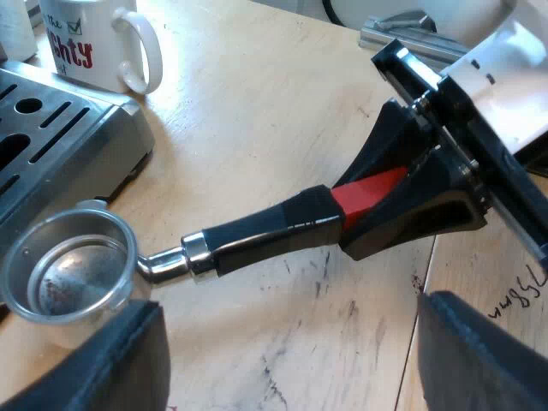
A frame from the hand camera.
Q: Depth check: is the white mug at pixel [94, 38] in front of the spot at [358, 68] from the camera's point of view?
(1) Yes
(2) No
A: (1)
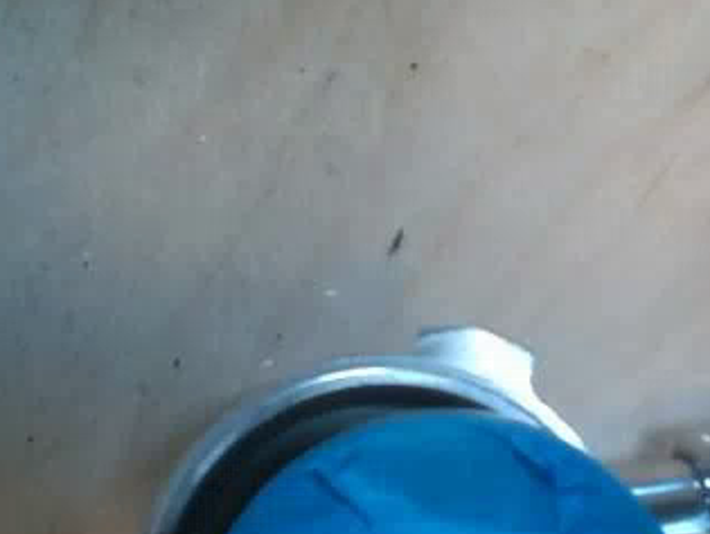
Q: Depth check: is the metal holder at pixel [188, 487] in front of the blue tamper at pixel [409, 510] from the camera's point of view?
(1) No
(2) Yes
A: (1)
